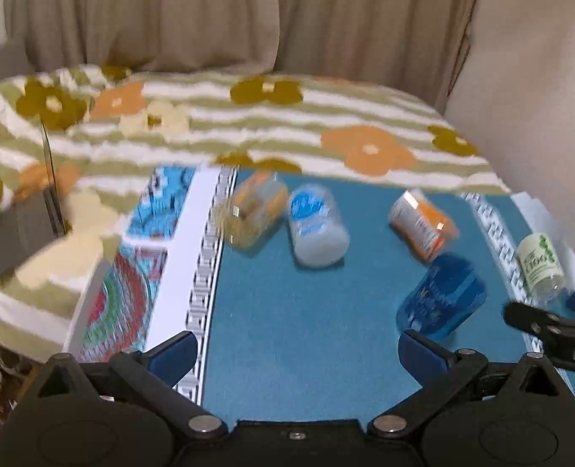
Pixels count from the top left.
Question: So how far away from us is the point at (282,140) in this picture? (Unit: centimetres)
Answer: 87.7 cm

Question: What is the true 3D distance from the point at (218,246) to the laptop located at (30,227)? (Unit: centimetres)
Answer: 58.5 cm

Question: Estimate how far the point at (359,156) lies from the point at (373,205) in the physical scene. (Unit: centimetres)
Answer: 46.8 cm

